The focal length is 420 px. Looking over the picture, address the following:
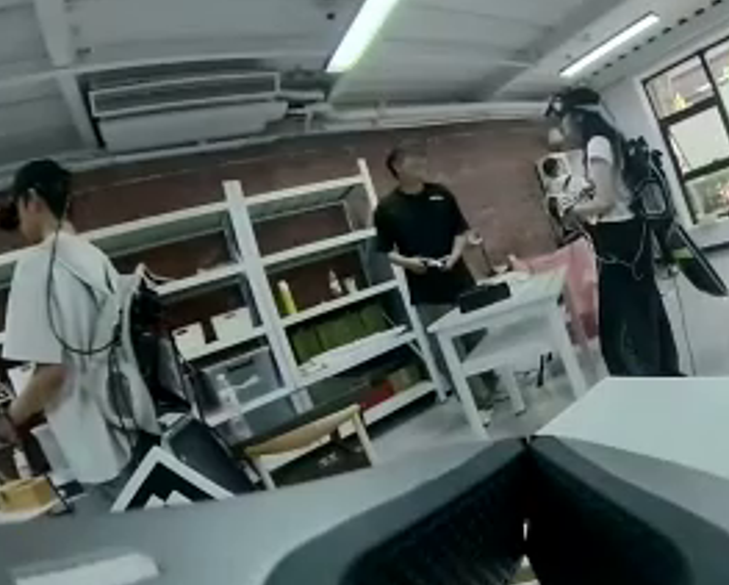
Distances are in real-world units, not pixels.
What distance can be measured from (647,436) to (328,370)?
2632 millimetres

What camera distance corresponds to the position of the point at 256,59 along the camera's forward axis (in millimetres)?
2945

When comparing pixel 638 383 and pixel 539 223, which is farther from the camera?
pixel 539 223

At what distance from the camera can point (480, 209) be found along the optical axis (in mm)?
4282

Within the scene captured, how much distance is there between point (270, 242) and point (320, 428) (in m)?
2.426

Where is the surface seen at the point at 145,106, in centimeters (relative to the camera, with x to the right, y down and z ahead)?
(-151.2, -114.3, 270.2)

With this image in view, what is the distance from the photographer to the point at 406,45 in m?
3.242

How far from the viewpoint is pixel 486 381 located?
2741 millimetres

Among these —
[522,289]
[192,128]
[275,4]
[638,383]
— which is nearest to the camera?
[638,383]

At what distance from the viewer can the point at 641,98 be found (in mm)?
3723

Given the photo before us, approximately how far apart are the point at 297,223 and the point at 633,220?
108.93 inches

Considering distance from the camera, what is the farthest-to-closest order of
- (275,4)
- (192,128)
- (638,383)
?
(192,128) → (275,4) → (638,383)

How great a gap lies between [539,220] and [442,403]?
2593 mm

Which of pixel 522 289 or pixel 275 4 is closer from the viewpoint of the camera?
pixel 522 289

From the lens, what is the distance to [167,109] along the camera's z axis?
2799 mm

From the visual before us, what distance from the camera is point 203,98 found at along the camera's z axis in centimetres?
286.1

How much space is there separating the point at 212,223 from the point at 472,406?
2.321 m

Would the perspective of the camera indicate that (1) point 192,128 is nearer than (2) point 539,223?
Yes

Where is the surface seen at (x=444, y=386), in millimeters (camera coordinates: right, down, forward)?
(583, 730, 3210)

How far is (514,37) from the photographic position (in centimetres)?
332.7

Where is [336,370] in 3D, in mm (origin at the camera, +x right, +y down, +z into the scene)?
(-194, 520, 2967)

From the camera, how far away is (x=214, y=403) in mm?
2997

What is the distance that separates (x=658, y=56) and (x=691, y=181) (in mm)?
1524
